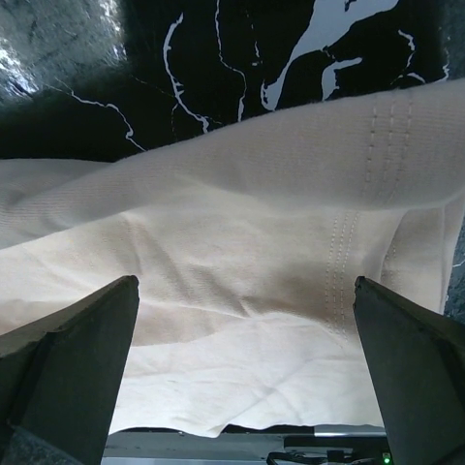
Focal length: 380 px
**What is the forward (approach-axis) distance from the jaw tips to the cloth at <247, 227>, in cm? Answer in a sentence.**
Moving straight along its axis, the tool tip reaches the level of the cloth at <247, 227> after 1.0 centimeters.

